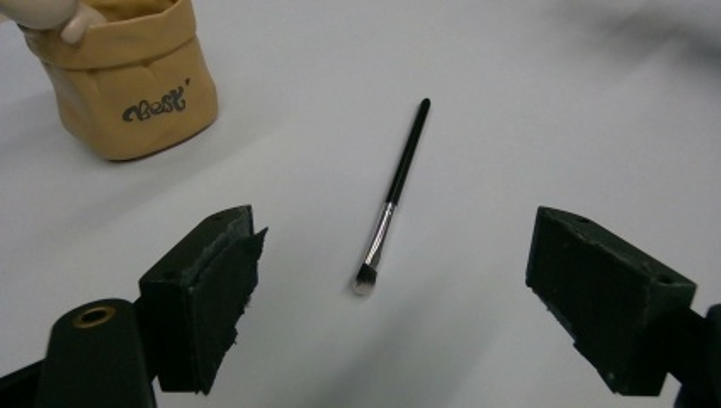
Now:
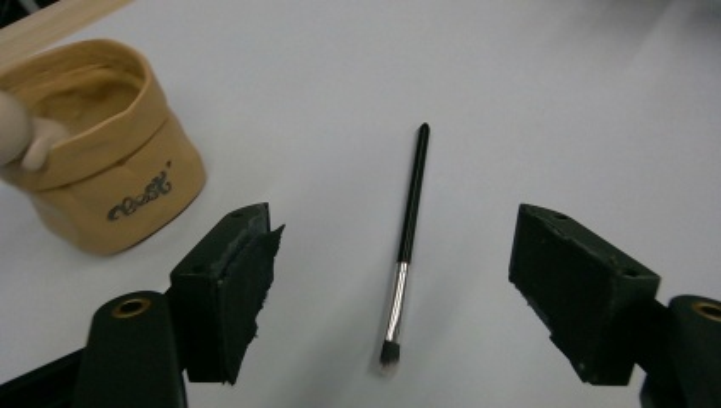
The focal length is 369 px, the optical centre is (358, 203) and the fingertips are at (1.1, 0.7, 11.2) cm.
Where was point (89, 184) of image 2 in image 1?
[113, 75]
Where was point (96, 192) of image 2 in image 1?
[117, 86]
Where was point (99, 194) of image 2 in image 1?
[120, 89]
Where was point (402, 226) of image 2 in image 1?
[393, 179]
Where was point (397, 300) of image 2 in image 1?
[379, 231]
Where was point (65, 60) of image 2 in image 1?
out of view
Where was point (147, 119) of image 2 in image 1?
[176, 30]
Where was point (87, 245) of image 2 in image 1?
[97, 142]
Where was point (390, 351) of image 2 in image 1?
[366, 273]
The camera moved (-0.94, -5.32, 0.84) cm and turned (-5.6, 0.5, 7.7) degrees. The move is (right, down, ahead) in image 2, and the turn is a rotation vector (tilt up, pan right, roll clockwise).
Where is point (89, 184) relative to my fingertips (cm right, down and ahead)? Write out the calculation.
Same point in image 1: (113, 75)
Lens distortion: small
Corrected for the turn = (113, 75) rotated by (5.6, -0.5, -7.7) degrees = (81, 69)
Parallax in y = 69 - 184 = -115 px
Pixels from centre = 69 - 203 = -134 px
Depth = (focal length * move down - pixels from centre * move ahead) / parallax = (369 * (-5.32) - (-134) * 0.84) / (-115) = (-1963.08 - (-112.56)) / (-115) = -1850.52 / (-115) = 16.1 cm
Right of the camera: about -11.9 cm
Down from the camera: about -0.8 cm
Offset = (right, down, depth) - fingertips = (-11.9, -0.8, 16.1) - (1.1, 0.7, 11.2) = (-13.0, -1.5, 4.9) cm
Between the fingers? no
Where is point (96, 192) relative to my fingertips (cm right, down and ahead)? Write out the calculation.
Same point in image 1: (117, 86)
Lens distortion: small
Corrected for the turn = (117, 86) rotated by (5.6, -0.5, -7.7) degrees = (88, 80)
Parallax in y = 80 - 192 = -112 px
Pixels from centre = 80 - 203 = -123 px
Depth = (focal length * move down - pixels from centre * move ahead) / parallax = (369 * (-5.32) - (-123) * 0.84) / (-112) = (-1963.08 - (-103.32)) / (-112) = -1859.76 / (-112) = 16.6 cm
Right of the camera = (x - centre x) * depth / focal length = (96 - 358) * 16.6 / 369 = -11.8 cm
Down from the camera = (y - centre y) * depth / focal length = (192 - 203) * 16.6 / 369 = -0.5 cm
Offset = (right, down, depth) - fingertips = (-11.8, -0.5, 16.6) - (1.1, 0.7, 11.2) = (-12.9, -1.2, 5.4) cm
Between the fingers? no
